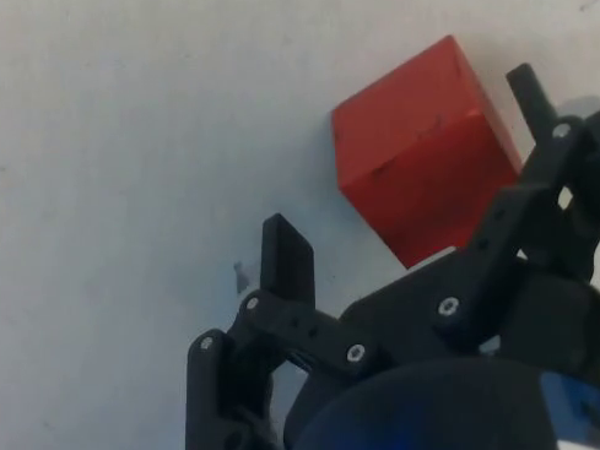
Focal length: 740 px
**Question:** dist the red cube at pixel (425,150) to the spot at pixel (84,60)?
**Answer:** The actual distance between the red cube at pixel (425,150) and the spot at pixel (84,60) is close to 0.121 metres.

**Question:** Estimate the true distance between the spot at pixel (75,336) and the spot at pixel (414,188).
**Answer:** As the crow flies, the spot at pixel (75,336) to the spot at pixel (414,188) is 0.189 metres.

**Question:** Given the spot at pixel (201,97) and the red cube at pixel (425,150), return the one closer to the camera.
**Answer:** Comparing the spot at pixel (201,97) with the red cube at pixel (425,150), the nearer to the camera is the red cube at pixel (425,150).

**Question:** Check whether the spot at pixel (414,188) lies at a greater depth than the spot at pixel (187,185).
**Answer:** No.

